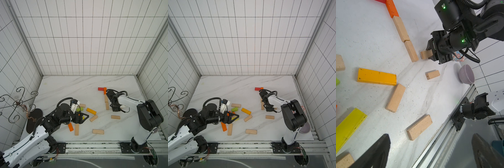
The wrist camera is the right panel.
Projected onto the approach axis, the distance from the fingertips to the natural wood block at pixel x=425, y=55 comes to 13.1 in.
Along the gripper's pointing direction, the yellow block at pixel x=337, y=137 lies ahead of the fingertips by 1.9 in.
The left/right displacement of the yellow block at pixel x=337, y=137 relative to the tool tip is 6.4 in to the left.
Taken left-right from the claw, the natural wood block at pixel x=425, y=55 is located 0.4 in to the left.
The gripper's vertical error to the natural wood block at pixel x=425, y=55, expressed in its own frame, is 0.6 in up.
